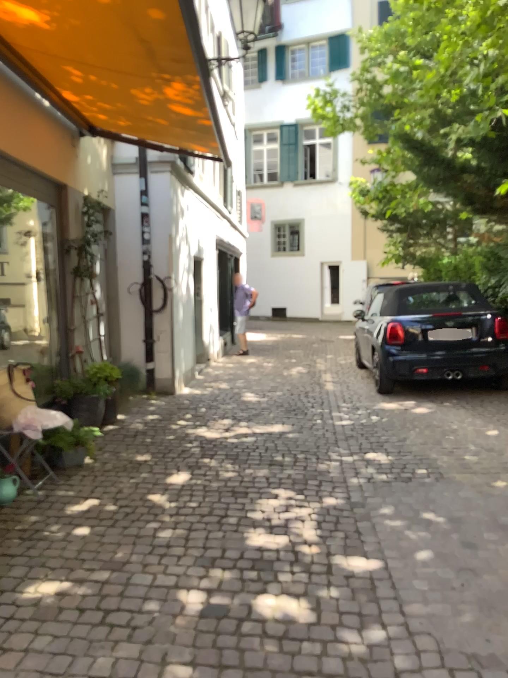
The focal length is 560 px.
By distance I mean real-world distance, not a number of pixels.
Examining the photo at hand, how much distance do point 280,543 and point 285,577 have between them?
14.2 inches

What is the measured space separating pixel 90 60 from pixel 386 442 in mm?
3739

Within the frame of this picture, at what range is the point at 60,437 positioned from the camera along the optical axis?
424cm

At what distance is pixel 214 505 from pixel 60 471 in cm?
129

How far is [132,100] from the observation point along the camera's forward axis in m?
4.26

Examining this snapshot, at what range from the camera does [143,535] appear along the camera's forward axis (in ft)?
10.2

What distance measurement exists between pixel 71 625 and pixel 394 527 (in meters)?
1.83

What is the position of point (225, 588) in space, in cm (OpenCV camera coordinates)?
(-14, 115, 256)

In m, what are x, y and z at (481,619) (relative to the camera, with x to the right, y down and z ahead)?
(0.95, 1.18, 2.32)

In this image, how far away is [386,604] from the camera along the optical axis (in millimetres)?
2445

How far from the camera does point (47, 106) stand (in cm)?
481

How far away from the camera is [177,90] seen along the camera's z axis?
12.3 feet

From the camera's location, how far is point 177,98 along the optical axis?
3.91 metres

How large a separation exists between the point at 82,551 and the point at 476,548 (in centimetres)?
207

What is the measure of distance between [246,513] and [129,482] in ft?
3.20

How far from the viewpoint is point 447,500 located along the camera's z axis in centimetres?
359

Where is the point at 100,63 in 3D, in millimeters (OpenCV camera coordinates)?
(-996, -1760, 3584)

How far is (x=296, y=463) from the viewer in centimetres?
439
